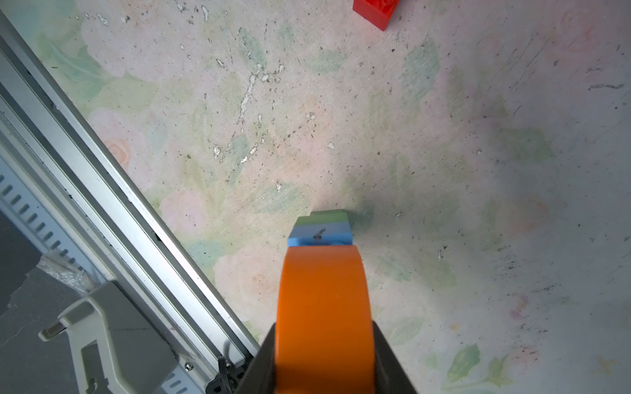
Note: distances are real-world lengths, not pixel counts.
1. how far between the spot at (480,331) and the spot at (423,327)
approximately 6.2 cm
2. If I'm looking through this camera, how far away is the spot at (473,169)?
approximately 21.2 cm
3. Would the spot at (346,266) be farther from the viewpoint than the spot at (423,327)?
nope
